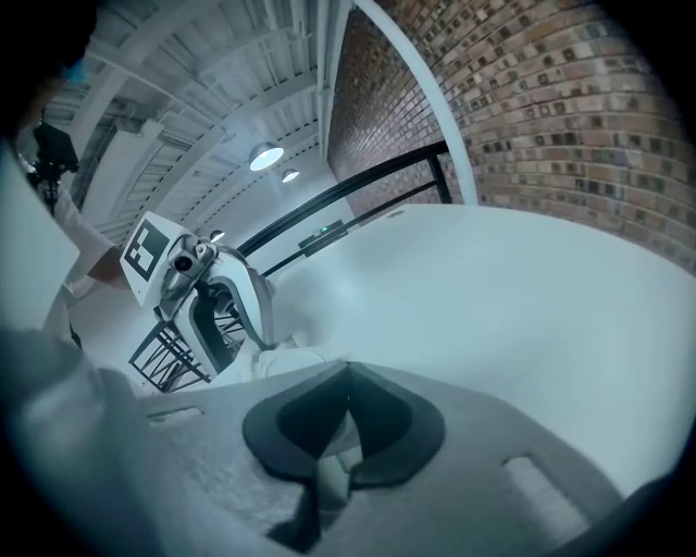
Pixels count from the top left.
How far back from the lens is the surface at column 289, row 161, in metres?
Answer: 4.601 metres
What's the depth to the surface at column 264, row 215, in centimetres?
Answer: 521.8 centimetres
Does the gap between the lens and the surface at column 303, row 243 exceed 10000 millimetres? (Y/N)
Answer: N
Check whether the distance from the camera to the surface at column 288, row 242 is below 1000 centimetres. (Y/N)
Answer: Y
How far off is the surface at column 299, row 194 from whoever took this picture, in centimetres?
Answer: 515.8 centimetres
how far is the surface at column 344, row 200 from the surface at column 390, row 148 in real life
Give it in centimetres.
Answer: 439.8 centimetres
